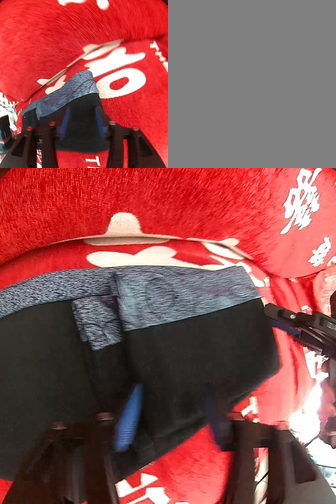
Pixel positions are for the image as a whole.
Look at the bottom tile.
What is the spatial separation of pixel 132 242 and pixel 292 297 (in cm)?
52.0

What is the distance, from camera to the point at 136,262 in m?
0.19

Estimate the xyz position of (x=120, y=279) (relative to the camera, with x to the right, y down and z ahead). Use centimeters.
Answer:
(-4.5, -5.2, 13.7)

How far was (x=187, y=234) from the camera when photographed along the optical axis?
203 millimetres

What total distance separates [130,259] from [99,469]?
0.689ft

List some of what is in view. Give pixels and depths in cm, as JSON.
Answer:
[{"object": "grey-blue waistband", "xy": [182, 297], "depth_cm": 15.5}]

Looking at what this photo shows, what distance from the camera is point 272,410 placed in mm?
233

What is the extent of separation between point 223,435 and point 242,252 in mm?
346

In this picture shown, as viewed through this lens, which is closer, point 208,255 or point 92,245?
point 92,245

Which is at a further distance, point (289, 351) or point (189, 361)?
point (289, 351)

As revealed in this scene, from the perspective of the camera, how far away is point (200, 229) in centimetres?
19.6

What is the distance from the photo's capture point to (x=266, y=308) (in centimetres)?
17.0

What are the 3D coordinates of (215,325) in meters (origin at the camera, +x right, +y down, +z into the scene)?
(0.051, -0.012, 0.166)

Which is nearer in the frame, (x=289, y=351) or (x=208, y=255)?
(x=208, y=255)

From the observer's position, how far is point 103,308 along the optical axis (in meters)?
0.14

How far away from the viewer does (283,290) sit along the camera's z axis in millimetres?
396

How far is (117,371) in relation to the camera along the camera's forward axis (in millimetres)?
129

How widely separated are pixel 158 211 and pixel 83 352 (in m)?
0.17
